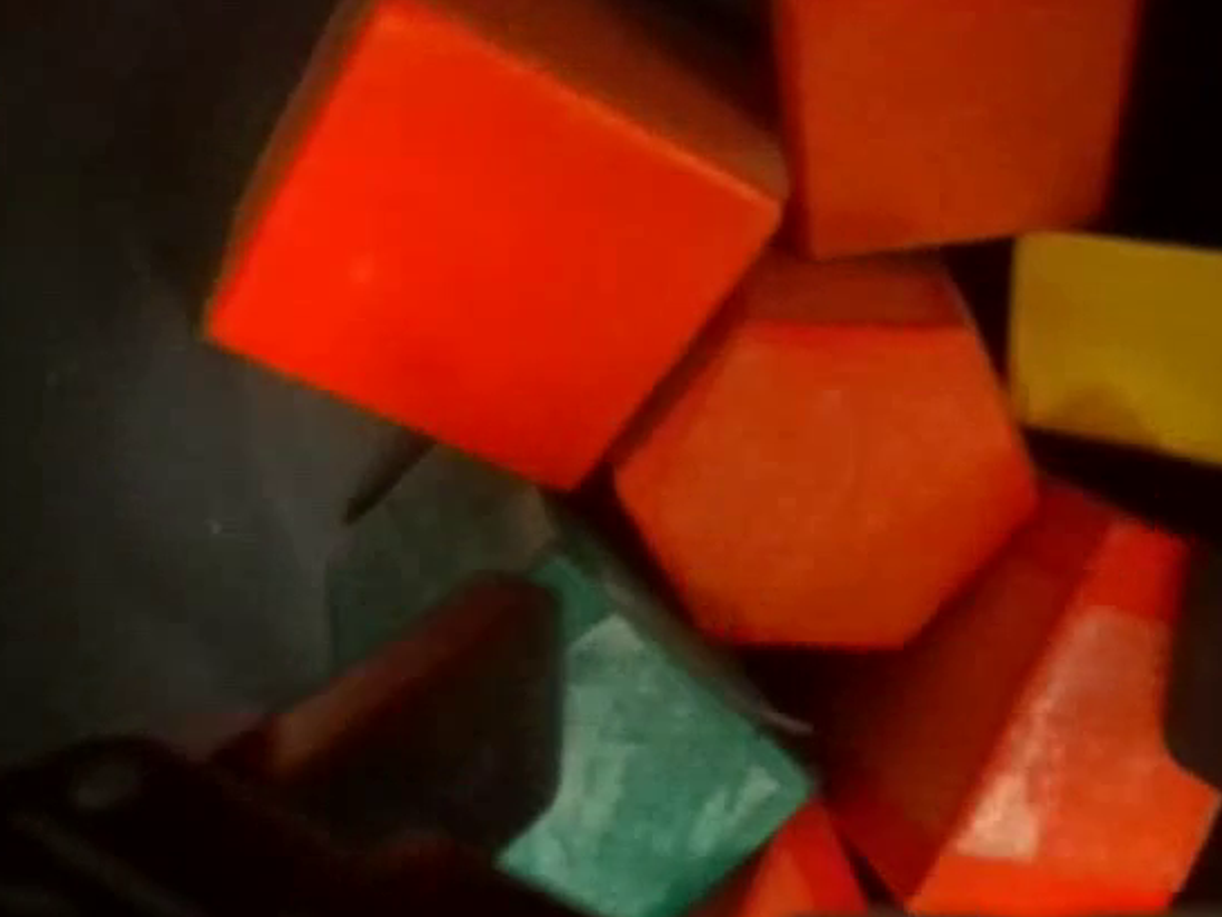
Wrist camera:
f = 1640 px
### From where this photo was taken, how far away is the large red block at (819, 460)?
~15.9 cm

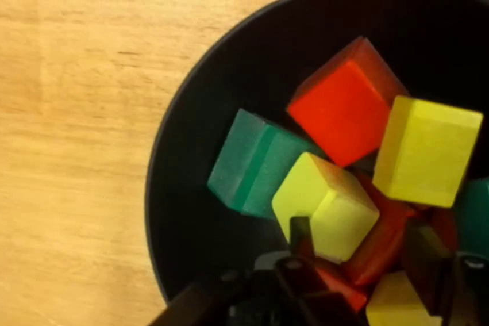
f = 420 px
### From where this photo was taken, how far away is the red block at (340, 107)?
~16.6 cm

